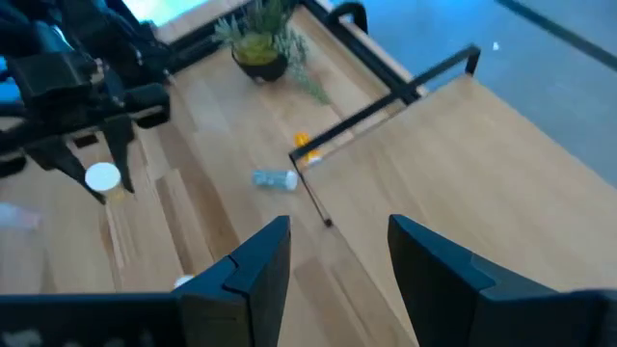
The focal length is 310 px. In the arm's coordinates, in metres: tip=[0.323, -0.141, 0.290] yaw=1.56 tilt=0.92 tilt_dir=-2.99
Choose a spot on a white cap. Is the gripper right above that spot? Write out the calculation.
White cap: at (106, 179)
Going straight down, the gripper lands at: (376, 321)
Error right in the picture ≈ -0.218 m
Error up in the picture ≈ 0.096 m
Picture right, in the arm's axes = (cos(yaw), sin(yaw)) = (cos(1.56), sin(1.56)) = (0.011, 1.000)
Picture up, in the arm's axes = (-sin(yaw), cos(yaw)) = (-1.000, 0.011)
Move = error right · picture right + error up · picture up = -0.218 · (0.011, 1.000) + 0.096 · (-1.000, 0.011) = (-0.098, -0.217) m
Goal = tip + move = (0.323, -0.141) + (-0.098, -0.217) = (0.225, -0.358) m
Distance to move = √((-0.098)² + (-0.217)²) = 0.238 m
Lined up (within 0.02 m)? 0.238 ≥ 0.02, so no
